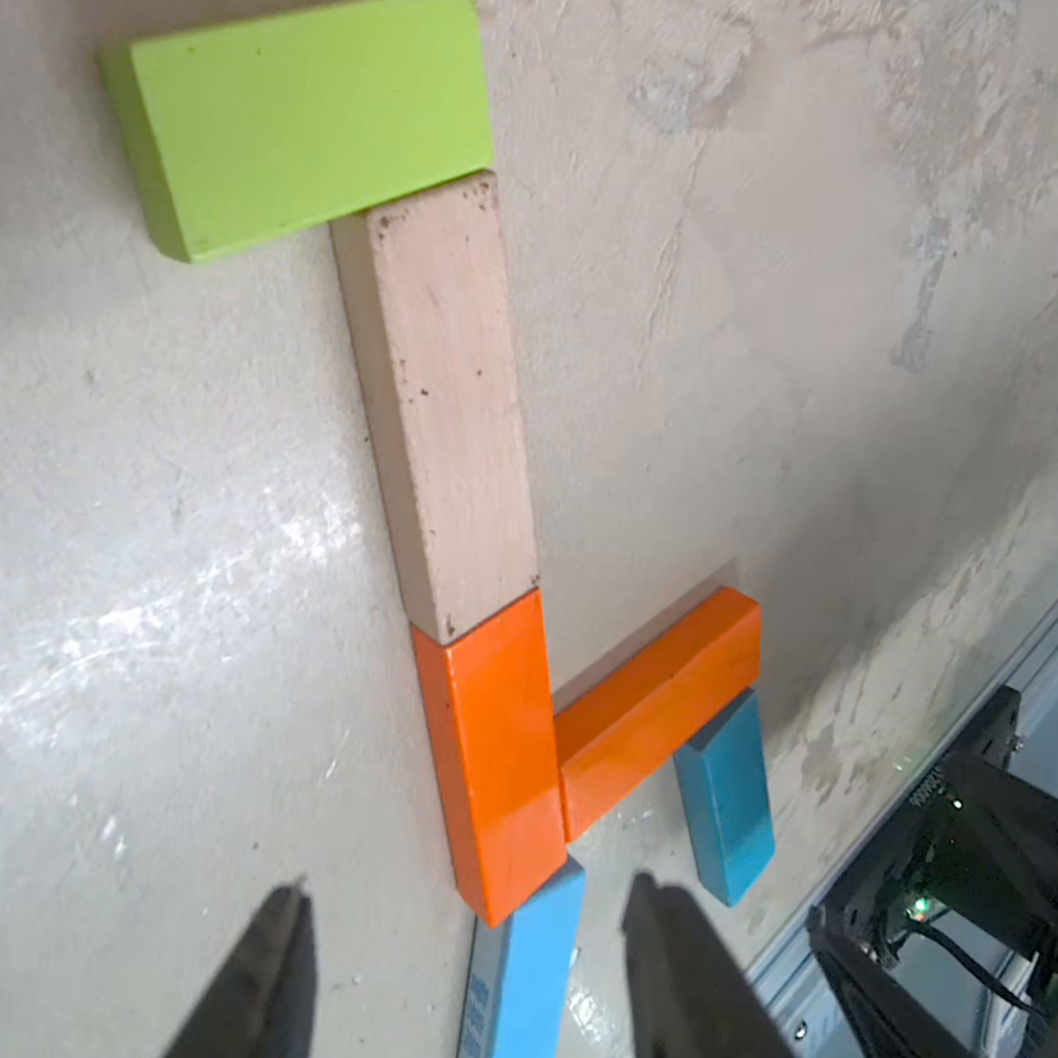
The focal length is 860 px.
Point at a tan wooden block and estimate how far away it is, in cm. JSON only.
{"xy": [420, 250], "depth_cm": 15.0}
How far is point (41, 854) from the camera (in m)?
0.15
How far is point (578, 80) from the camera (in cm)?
17.6
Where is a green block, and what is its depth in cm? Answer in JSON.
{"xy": [292, 117], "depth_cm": 12.7}
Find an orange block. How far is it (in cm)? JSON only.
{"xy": [685, 676], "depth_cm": 25.2}
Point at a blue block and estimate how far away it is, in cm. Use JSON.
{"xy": [523, 949], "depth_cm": 23.6}
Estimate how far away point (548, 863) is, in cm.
23.0
